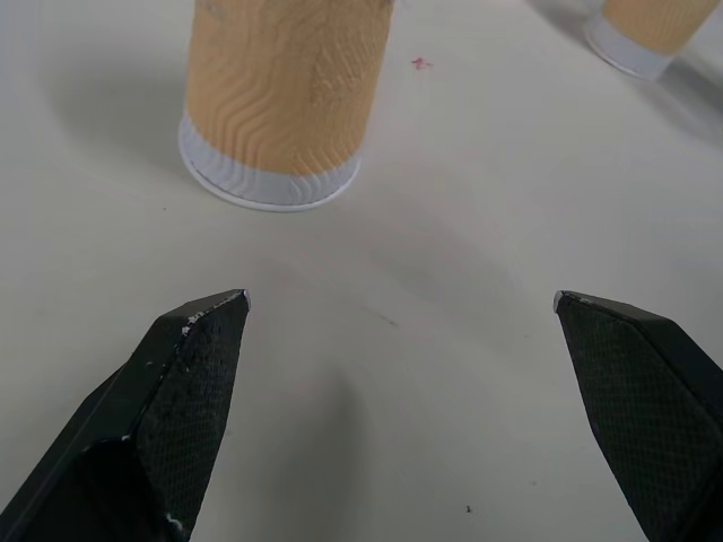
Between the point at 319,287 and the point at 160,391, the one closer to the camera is the point at 160,391.
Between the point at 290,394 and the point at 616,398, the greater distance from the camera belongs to the point at 290,394.
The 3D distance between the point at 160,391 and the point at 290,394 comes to 3 inches.
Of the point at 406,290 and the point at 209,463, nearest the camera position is the point at 209,463.
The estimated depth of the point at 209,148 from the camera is 6 inches.
